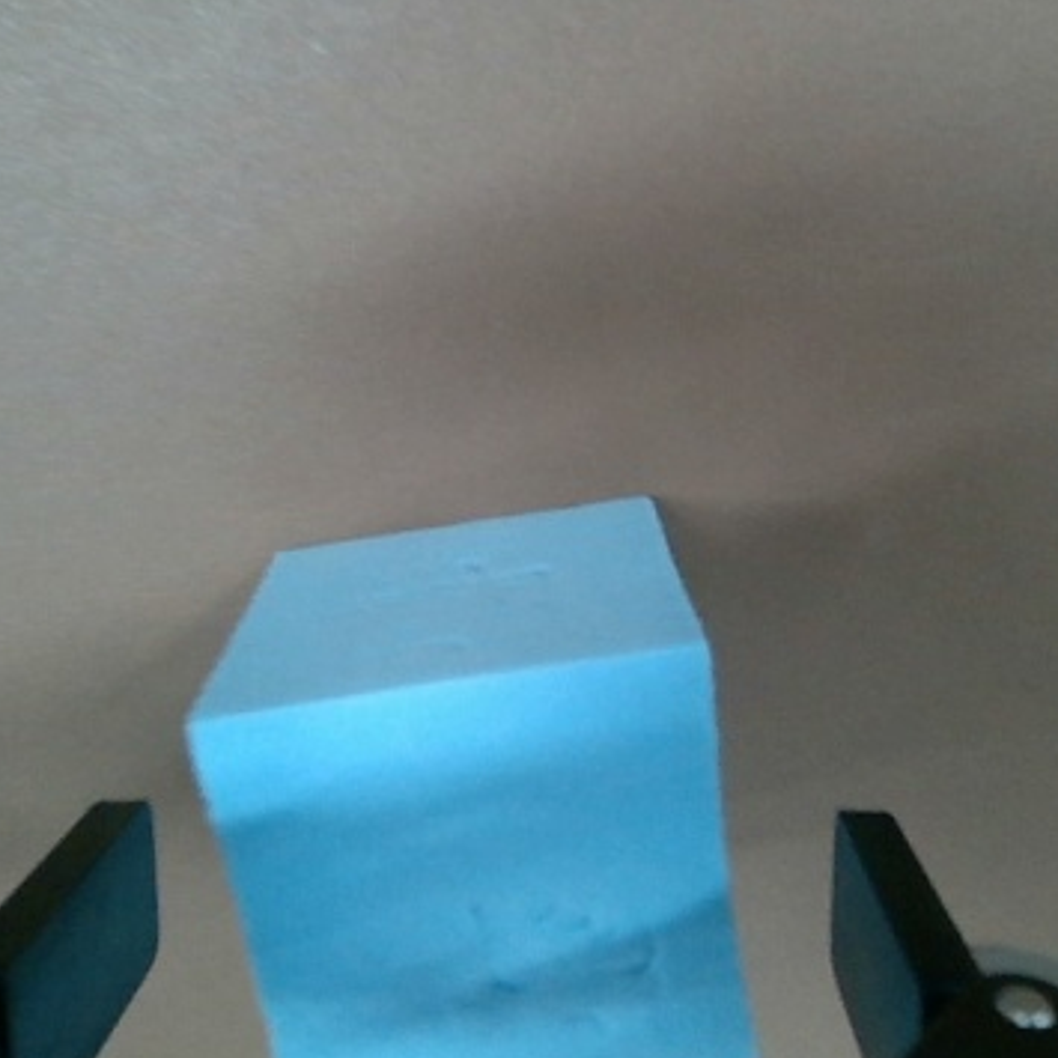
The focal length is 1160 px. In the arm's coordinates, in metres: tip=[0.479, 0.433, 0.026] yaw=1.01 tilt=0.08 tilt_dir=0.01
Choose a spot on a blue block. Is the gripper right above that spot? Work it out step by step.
Blue block: pixel (475, 821)
Going straight down, the gripper lands at: (503, 832)
Offset right in the image ≈ -0.002 m
Offset up in the image ≈ 0.018 m
Image right, in the arm's axes = (cos(yaw), sin(yaw)) = (cos(1.01), sin(1.01)) = (0.532, 0.847)
Image up, in the arm's axes = (-sin(yaw), cos(yaw)) = (-0.847, 0.532)
Move = offset right * image right + offset up * image up = -0.002 * (0.532, 0.847) + 0.018 * (-0.847, 0.532) = (-0.016, 0.008) m
Target = tip + move = (0.479, 0.433) + (-0.016, 0.008) = (0.463, 0.441) m
Distance to move = sqrt((-0.016)^2 + 0.008^2) = 0.018 m
Lined up (within 0.02 m)? 0.018 < 0.02, so yes
